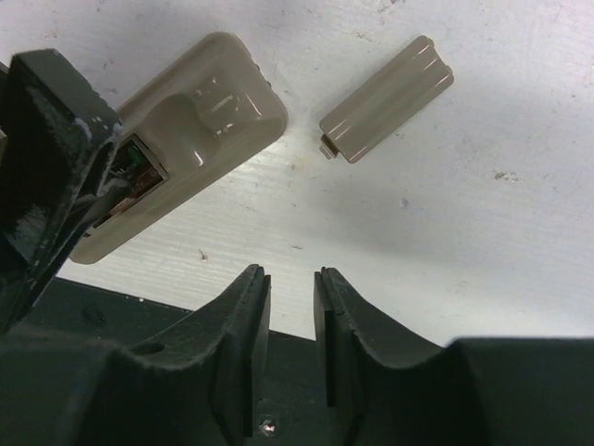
Measured from the camera, point x=393, y=283 sits behind point x=241, y=360 by 11.0 centimetres.
Measured from the camera, point x=406, y=306 sits behind point x=212, y=326 by 13.0 centimetres.
The estimated depth of point x=203, y=280 from the camera is 22.2 centimetres.
